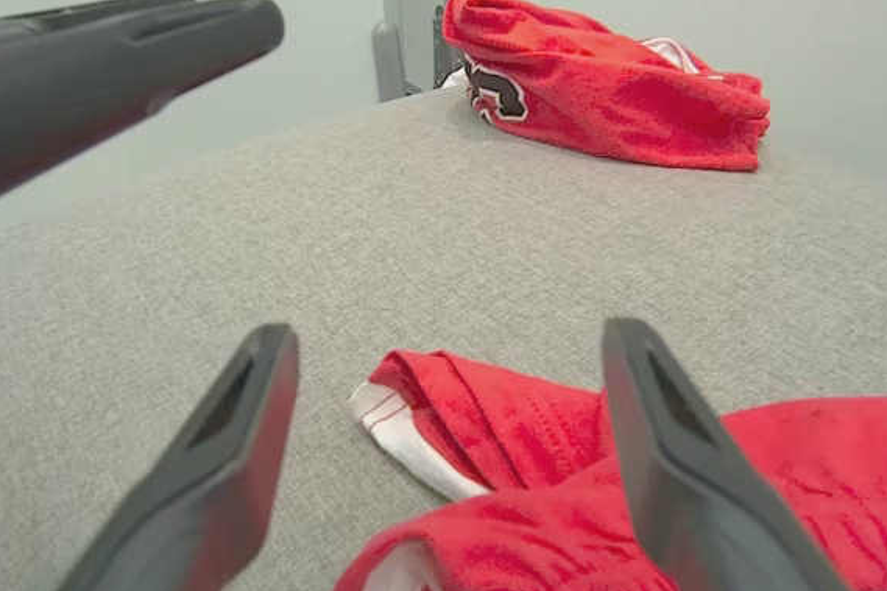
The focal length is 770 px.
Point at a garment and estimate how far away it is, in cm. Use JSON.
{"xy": [597, 92], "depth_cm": 40.3}
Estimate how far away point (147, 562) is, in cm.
7.2
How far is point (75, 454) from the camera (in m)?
0.271
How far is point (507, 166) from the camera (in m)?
0.421
